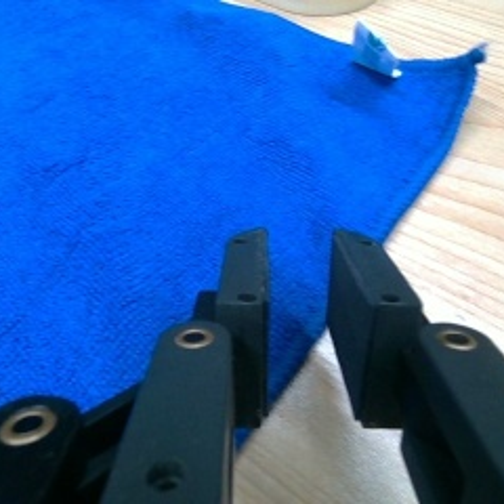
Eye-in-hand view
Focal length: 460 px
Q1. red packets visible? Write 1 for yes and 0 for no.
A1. 0

